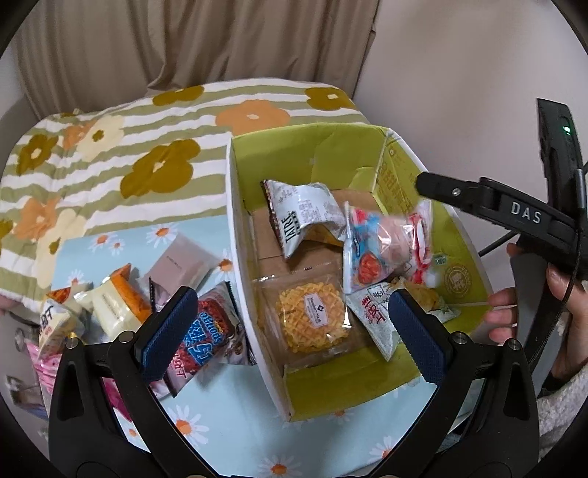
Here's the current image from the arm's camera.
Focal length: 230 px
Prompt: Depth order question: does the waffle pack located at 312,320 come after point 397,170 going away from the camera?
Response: no

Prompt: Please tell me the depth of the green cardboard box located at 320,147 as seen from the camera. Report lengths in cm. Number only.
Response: 33.1

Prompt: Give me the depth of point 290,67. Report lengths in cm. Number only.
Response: 113.1

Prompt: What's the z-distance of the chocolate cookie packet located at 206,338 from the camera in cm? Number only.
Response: 18.8

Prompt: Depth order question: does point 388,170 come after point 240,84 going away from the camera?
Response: no

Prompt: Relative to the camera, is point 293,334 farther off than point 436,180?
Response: yes

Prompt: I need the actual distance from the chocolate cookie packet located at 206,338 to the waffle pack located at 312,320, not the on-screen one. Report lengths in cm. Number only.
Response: 12.0

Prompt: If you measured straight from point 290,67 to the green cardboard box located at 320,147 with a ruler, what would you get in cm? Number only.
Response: 115.7

